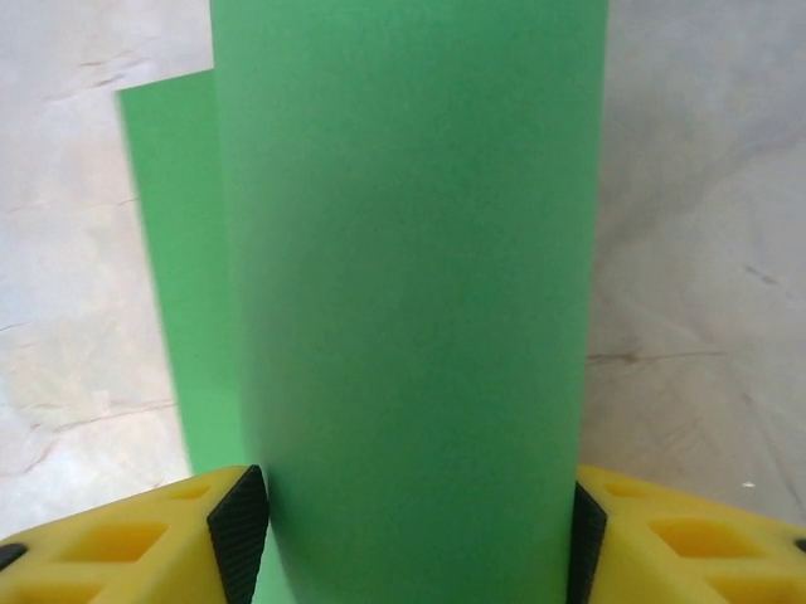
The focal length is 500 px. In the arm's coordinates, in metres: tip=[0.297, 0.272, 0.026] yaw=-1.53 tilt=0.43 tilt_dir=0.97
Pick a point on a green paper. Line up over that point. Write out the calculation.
Green paper: pixel (409, 144)
Spot straight below the gripper: (405, 490)
Gap right in the image ≈ 0.007 m
Gap up in the image ≈ 0.061 m
Image right, in the arm's axes = (cos(yaw), sin(yaw)) = (cos(-1.53), sin(-1.53)) = (0.041, -0.999)
Image up, in the arm's axes = (-sin(yaw), cos(yaw)) = (0.999, 0.041)
Move = gap right · image right + gap up · image up = 0.007 · (0.041, -0.999) + 0.061 · (0.999, 0.041) = (0.061, -0.004) m
Target = tip + move = (0.297, 0.272) + (0.061, -0.004) = (0.358, 0.268) m
Distance to move = √(0.061² + (-0.004)²) = 0.061 m
Lined up before moving (within 0.02 m)? 0.061 ≥ 0.02, so no
